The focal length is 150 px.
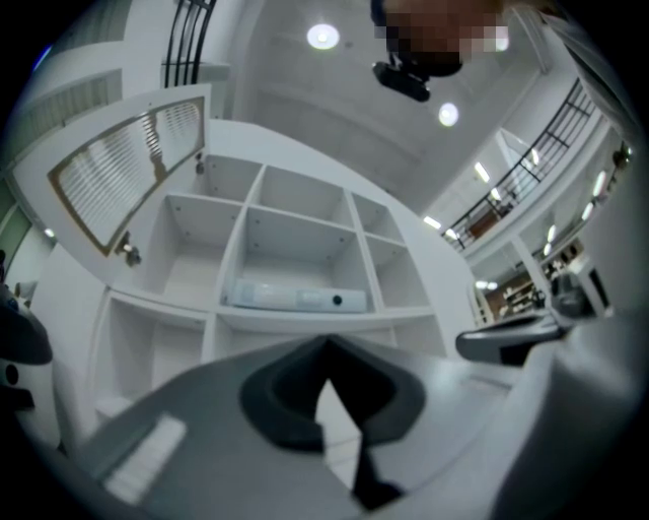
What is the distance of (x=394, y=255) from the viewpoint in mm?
718

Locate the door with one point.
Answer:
(127,178)

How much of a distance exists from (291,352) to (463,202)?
24.818 feet

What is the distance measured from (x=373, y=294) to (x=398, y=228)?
0.469 m

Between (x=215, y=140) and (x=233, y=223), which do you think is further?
(x=215, y=140)

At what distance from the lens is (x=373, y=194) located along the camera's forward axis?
1543 mm

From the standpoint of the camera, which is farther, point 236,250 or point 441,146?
point 441,146

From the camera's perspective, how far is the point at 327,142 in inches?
158.45

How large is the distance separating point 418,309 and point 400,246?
0.966 ft

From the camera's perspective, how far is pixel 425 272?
108.7 centimetres

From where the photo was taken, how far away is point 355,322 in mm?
394

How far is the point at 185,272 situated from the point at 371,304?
65.5 centimetres

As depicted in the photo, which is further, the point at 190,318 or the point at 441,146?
the point at 441,146

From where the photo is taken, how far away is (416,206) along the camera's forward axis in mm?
4859

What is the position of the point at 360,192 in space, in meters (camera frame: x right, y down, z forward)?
(0.332, -0.670, 1.418)

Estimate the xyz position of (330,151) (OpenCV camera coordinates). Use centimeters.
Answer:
(10.4, -346.6, 428.6)

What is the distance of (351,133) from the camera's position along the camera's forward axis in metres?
3.833

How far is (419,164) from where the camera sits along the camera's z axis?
4.590 metres
